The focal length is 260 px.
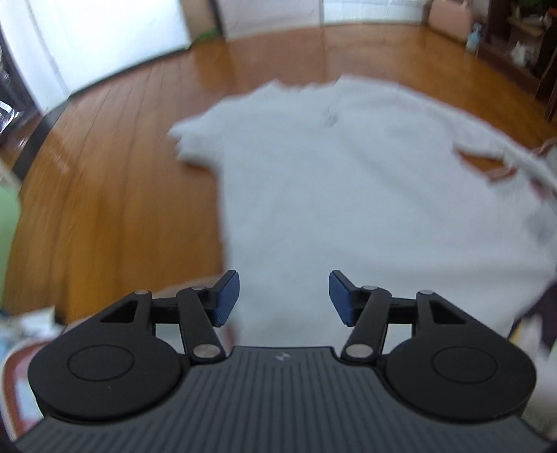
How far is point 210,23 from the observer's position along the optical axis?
858mm

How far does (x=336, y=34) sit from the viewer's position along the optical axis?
823mm

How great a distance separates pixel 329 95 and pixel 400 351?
559 millimetres

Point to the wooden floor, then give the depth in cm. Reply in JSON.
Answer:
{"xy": [115, 181], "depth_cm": 45.0}

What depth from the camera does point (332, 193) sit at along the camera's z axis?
0.36 meters

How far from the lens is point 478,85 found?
1.899ft

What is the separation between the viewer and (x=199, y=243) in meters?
0.35

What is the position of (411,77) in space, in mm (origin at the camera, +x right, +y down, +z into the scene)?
(365, -409, 585)

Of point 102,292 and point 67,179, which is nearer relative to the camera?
point 102,292

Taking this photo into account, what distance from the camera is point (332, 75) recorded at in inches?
23.60

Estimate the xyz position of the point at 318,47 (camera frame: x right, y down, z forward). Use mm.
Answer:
(123, -600, 737)

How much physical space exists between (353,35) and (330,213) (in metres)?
0.91

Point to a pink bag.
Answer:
[449,17]

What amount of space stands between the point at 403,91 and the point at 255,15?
0.76m

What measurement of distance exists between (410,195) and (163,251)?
0.37m

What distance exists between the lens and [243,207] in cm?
36.6

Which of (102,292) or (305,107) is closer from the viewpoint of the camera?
(102,292)

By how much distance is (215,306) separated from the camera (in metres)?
0.10

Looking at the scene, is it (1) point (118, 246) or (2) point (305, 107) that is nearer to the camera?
(1) point (118, 246)
